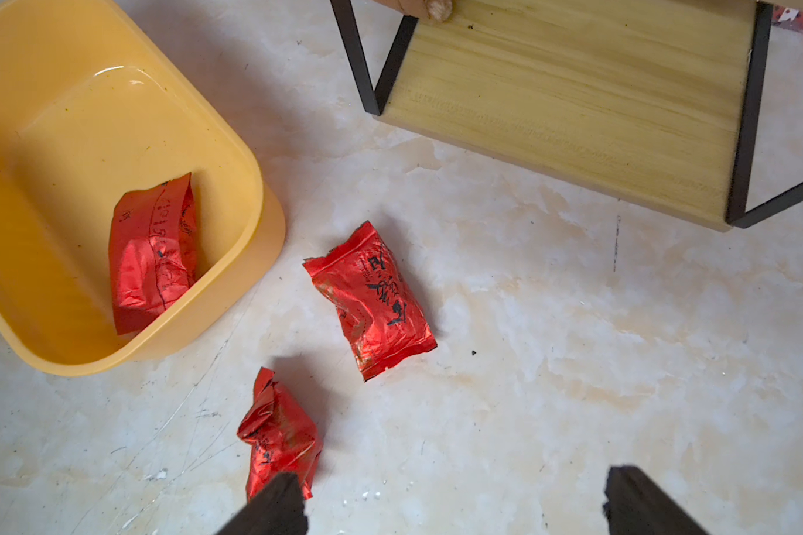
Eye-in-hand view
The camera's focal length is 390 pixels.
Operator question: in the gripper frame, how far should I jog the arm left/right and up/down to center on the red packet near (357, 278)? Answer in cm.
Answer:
left by 6.6 cm / down by 3.3 cm
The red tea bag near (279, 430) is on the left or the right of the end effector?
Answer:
left
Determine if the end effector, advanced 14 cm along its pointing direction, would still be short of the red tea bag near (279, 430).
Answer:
no
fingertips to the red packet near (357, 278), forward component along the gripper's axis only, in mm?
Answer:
179 mm
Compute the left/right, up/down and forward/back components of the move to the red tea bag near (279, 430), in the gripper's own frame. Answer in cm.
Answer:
left by 10.3 cm / down by 9.2 cm / forward by 10.8 cm
